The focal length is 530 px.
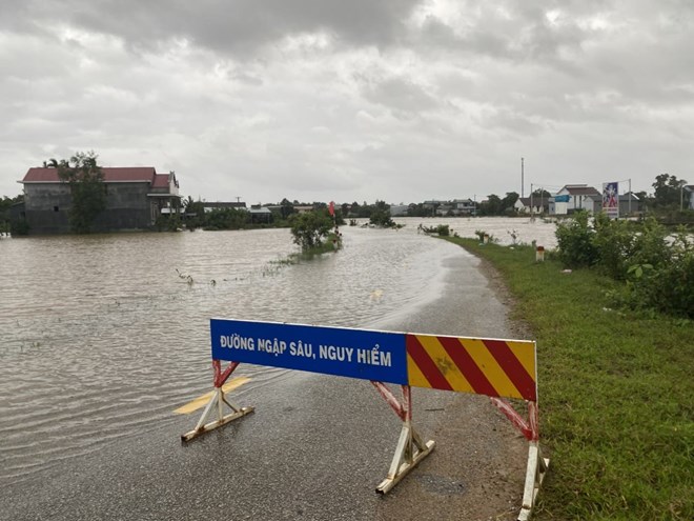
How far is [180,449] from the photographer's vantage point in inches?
187

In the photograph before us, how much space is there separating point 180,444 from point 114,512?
117 centimetres

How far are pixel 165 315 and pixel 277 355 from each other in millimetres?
8179

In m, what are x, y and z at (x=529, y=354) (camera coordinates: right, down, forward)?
(1.26, 0.65, 3.69)

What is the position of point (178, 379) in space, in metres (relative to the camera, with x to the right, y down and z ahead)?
(-2.25, 1.58, 7.09)

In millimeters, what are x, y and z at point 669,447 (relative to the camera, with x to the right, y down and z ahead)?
(2508, 1456, 4148)

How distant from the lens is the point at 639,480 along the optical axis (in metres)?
3.71

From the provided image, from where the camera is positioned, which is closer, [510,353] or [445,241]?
[510,353]

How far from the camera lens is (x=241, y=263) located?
2638cm

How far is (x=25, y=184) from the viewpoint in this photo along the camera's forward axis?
75625 mm

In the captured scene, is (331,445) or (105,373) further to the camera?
(105,373)

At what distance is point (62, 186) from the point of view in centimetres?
7612

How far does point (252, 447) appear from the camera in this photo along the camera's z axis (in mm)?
4730

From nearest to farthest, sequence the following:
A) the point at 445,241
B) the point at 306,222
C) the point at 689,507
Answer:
the point at 689,507 → the point at 306,222 → the point at 445,241

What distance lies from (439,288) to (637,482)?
1166 cm

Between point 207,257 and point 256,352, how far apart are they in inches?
1070

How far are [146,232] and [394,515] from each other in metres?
79.3

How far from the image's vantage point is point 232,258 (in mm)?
29984

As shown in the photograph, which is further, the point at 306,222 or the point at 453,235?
the point at 453,235

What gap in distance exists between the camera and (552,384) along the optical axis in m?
5.75

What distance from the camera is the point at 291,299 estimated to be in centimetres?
1405

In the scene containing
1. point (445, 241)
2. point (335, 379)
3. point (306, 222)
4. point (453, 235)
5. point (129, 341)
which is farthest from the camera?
point (453, 235)

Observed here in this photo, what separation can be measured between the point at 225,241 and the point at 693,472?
49.9m
